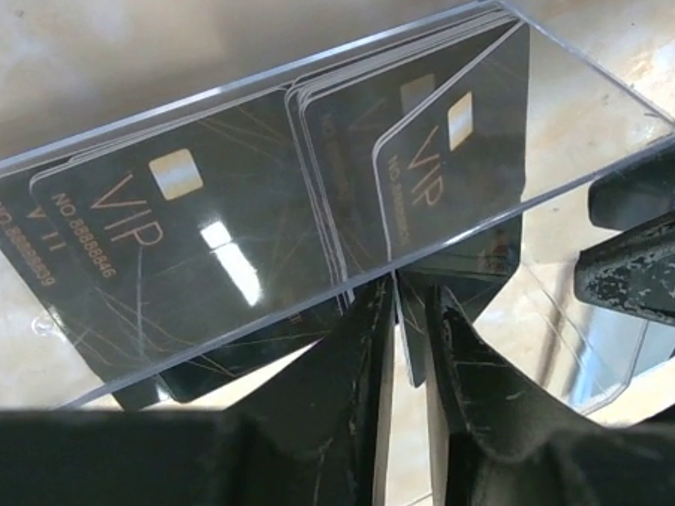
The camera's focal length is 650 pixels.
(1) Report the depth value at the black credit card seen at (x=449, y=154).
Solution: 147 mm.
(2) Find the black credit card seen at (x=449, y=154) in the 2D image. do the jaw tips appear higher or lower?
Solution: Lower.
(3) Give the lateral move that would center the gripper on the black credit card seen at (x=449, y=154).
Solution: Right 10 mm.
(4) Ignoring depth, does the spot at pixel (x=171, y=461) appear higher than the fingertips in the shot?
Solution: No.
